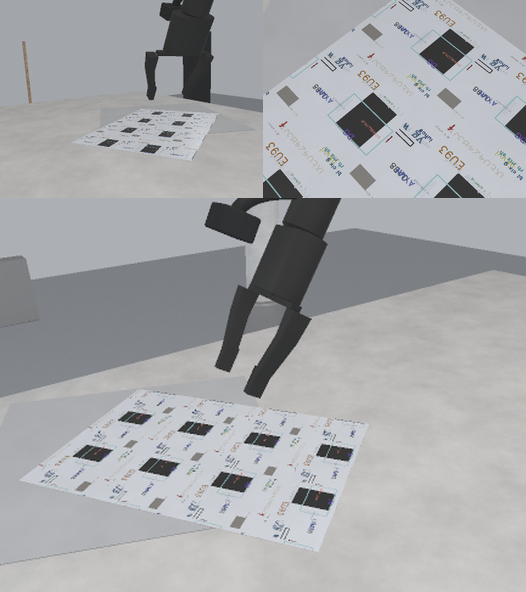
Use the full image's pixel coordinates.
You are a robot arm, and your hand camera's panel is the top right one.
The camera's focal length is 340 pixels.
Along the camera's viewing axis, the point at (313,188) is 0.206 m out.
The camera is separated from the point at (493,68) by 0.245 m.
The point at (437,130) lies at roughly 0.223 m from the camera.
